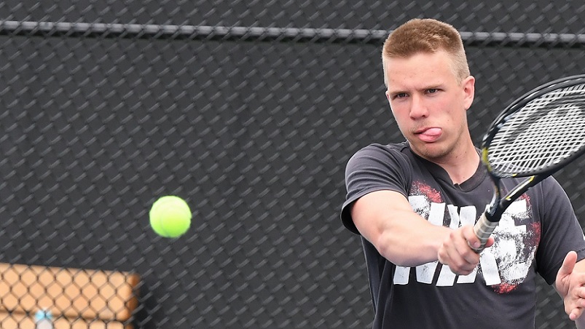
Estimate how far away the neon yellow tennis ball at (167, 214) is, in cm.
1075.0
